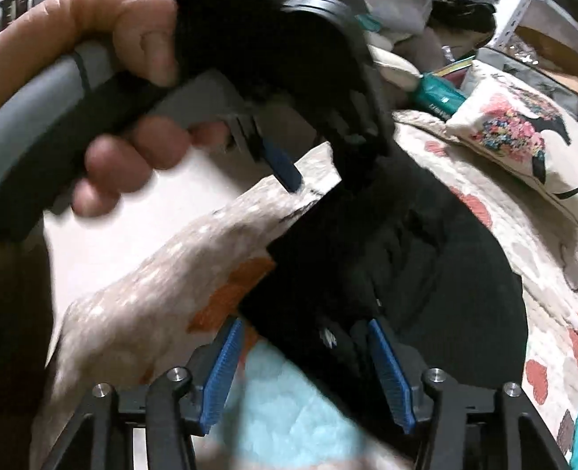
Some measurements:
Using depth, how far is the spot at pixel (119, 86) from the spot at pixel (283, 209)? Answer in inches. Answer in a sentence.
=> Taking depth into account, the spot at pixel (119, 86) and the spot at pixel (283, 209) are 7.3 in apart.
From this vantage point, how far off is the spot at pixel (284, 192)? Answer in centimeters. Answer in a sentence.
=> The camera sees the spot at pixel (284, 192) at a depth of 26.8 cm.
